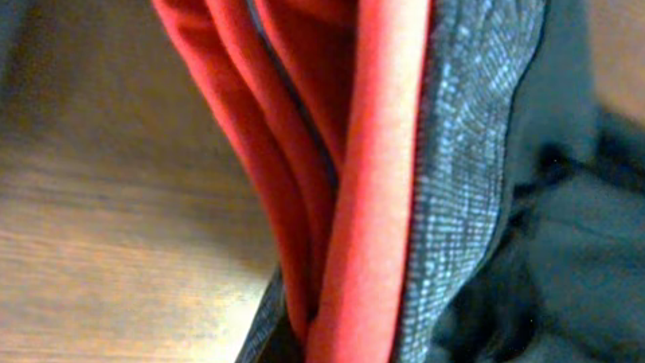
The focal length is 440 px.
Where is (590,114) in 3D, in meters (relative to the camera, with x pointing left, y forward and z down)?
(-0.169, 0.276, -0.042)

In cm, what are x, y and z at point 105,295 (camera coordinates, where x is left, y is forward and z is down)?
(9.8, 19.4, 5.1)

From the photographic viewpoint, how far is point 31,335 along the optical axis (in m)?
0.186

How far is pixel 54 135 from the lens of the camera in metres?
0.173

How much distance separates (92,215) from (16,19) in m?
0.080

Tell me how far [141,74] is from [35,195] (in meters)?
0.066

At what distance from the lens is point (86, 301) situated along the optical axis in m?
0.192

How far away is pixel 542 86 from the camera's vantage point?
25.8 cm

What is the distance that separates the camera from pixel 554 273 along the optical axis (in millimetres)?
304

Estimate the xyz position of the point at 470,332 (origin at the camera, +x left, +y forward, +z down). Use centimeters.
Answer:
(-9.6, 28.4, 9.8)

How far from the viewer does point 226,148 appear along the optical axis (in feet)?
0.655

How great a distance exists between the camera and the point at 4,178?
17.0 centimetres

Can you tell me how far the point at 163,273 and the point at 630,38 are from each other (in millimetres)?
309

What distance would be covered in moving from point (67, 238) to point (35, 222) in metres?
0.014

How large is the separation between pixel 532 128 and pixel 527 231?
0.069m

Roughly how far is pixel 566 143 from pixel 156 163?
24.3 centimetres

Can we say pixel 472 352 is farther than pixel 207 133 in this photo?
Yes

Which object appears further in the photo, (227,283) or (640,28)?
(640,28)

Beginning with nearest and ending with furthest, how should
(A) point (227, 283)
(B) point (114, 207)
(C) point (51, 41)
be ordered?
1. (C) point (51, 41)
2. (B) point (114, 207)
3. (A) point (227, 283)

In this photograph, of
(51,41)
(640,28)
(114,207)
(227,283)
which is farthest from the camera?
(640,28)

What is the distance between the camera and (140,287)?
0.652 ft

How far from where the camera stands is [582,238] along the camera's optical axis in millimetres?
302

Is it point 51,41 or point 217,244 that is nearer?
point 51,41
